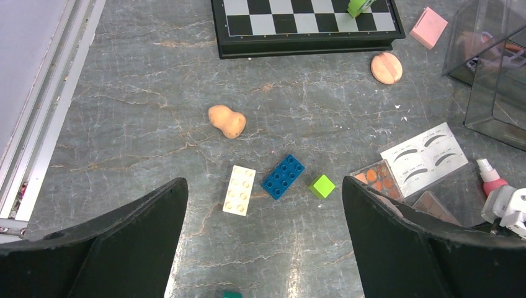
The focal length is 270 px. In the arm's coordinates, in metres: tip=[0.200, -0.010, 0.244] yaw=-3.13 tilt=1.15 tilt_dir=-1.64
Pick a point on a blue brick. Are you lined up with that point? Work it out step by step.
Blue brick: at (285, 173)
Where the gripper would land if lowered vertically: (236, 205)
Offset right in the image ~ 0.071 m
Offset up in the image ~ 0.046 m
Image right, in the arm's axes = (cos(yaw), sin(yaw)) = (cos(-3.13), sin(-3.13)) = (-1.000, -0.012)
Image up, in the arm's axes = (-sin(yaw), cos(yaw)) = (0.012, -1.000)
Move = offset right * image right + offset up * image up = 0.071 * (-1.000, -0.012) + 0.046 * (0.012, -1.000) = (-0.070, -0.047) m
Goal = tip + move = (0.200, -0.010) + (-0.070, -0.047) = (0.130, -0.057) m
Length of the move = sqrt((-0.070)**2 + (-0.047)**2) = 0.084 m
Lined up (within 0.02 m)? 0.084 >= 0.02, so no
